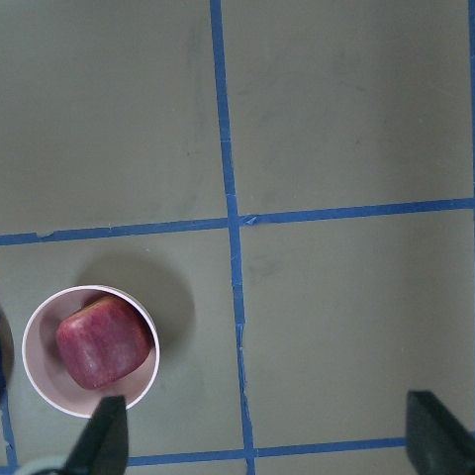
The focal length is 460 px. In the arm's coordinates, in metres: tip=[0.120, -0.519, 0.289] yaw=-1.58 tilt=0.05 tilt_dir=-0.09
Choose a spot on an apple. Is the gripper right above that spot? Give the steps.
Apple: pixel (106, 343)
Going straight down, the gripper lands at: (243, 283)
Gap right in the image ≈ -0.118 m
Gap up in the image ≈ -0.039 m
Image right, in the arm's axes = (cos(yaw), sin(yaw)) = (cos(-1.58), sin(-1.58)) = (-0.009, -1.000)
Image up, in the arm's axes = (-sin(yaw), cos(yaw)) = (1.000, -0.009)
Move = gap right · image right + gap up · image up = -0.118 · (-0.009, -1.000) + (-0.039) · (1.000, -0.009) = (-0.038, 0.118) m
Target = tip + move = (0.120, -0.519) + (-0.038, 0.118) = (0.082, -0.401) m
Length of the move = √((-0.038)² + 0.118²) = 0.124 m
Lined up (within 0.02 m)? 0.124 ≥ 0.02, so no
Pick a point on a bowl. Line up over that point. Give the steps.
Bowl: pixel (38, 368)
Going straight down, the gripper lands at: (243, 283)
Gap right in the image ≈ -0.184 m
Gap up in the image ≈ -0.066 m
Image right, in the arm's axes = (cos(yaw), sin(yaw)) = (cos(-1.58), sin(-1.58)) = (-0.009, -1.000)
Image up, in the arm's axes = (-sin(yaw), cos(yaw)) = (1.000, -0.009)
Move = gap right · image right + gap up · image up = -0.184 · (-0.009, -1.000) + (-0.066) · (1.000, -0.009) = (-0.064, 0.185) m
Target = tip + move = (0.120, -0.519) + (-0.064, 0.185) = (0.056, -0.334) m
Length of the move = √((-0.064)² + 0.185²) = 0.196 m
Lined up before the move (within 0.02 m)? 0.196 ≥ 0.02, so no
